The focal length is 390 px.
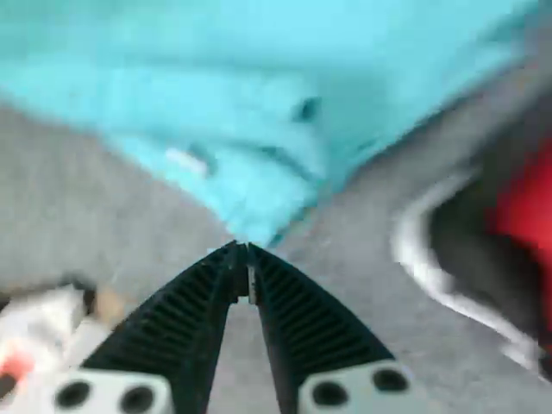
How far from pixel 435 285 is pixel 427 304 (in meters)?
0.07

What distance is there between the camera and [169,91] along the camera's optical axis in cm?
16.9

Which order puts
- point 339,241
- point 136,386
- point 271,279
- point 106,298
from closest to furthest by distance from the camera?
point 136,386
point 271,279
point 339,241
point 106,298

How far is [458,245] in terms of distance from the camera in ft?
0.44

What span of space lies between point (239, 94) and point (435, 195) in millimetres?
93

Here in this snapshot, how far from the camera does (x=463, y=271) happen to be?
0.443 feet

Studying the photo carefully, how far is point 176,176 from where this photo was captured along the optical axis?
0.19 metres

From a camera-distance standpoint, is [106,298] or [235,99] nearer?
[235,99]

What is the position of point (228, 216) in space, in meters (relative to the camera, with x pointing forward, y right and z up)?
(0.200, -0.022, -0.007)

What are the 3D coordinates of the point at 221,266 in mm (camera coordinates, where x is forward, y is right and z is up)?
(119, -15, -20)

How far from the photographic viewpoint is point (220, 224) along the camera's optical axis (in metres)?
0.20

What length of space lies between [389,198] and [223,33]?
104mm

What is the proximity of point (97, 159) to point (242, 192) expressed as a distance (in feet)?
0.24

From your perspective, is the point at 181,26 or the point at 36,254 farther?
the point at 36,254

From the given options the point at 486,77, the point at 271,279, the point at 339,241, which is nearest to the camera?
the point at 271,279

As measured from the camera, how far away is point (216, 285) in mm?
110

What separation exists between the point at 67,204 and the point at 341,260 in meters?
0.15

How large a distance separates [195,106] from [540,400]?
0.928 feet

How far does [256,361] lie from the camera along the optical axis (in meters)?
0.26

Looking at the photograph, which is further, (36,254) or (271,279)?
(36,254)

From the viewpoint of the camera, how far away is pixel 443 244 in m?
0.14

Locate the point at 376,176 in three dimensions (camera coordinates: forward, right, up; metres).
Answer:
(0.181, 0.049, 0.012)

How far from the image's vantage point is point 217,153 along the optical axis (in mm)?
182
